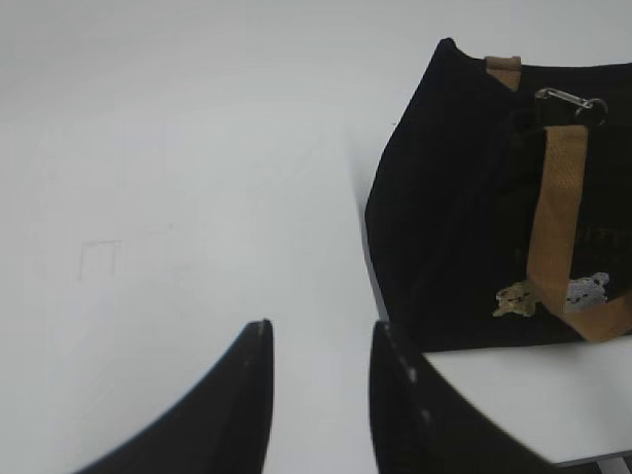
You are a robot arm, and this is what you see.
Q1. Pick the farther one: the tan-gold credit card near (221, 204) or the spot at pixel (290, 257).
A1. Not visible

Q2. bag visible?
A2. Yes

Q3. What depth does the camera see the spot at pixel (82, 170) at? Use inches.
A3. 11.8

